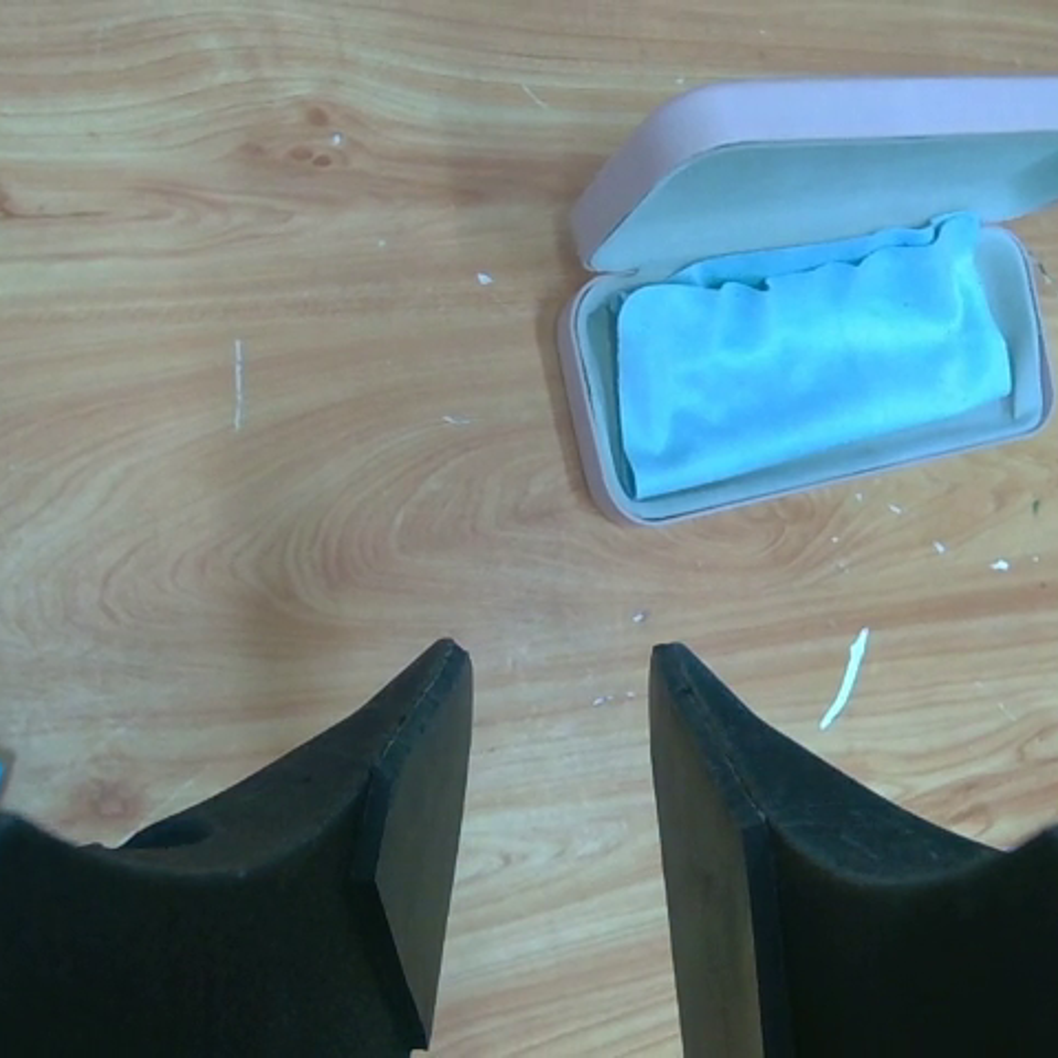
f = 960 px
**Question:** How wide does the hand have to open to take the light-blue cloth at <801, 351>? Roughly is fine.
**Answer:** 0.06 meters

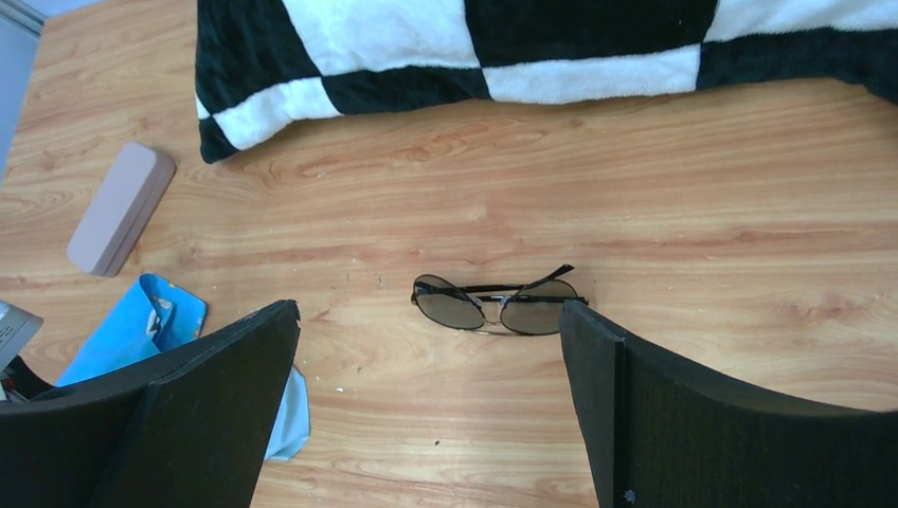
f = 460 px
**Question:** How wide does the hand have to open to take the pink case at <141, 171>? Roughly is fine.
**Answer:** 0.07 meters

